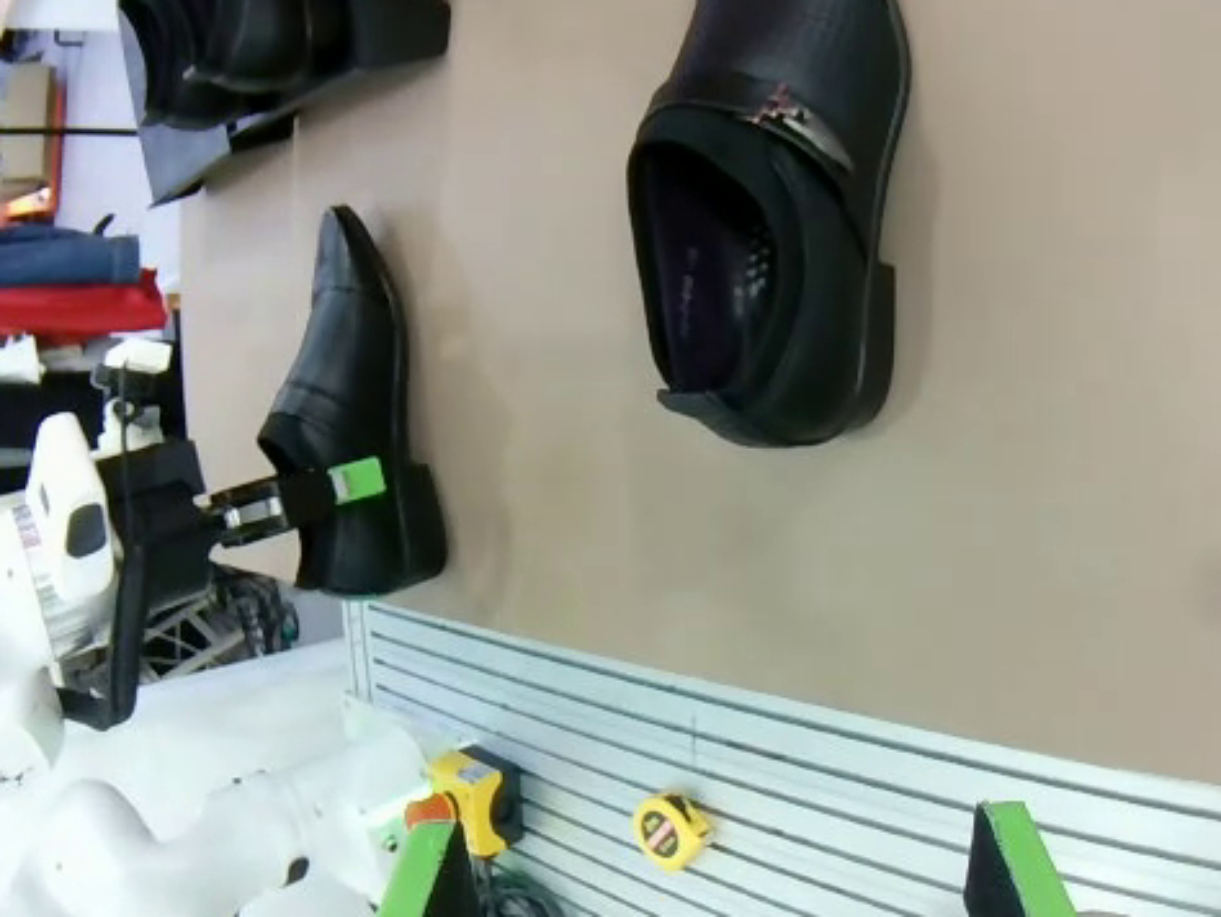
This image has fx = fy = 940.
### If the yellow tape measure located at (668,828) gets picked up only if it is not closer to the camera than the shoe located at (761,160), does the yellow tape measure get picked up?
Yes.

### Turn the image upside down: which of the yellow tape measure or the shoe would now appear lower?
The shoe.

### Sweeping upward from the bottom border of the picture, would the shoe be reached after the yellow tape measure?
Yes.

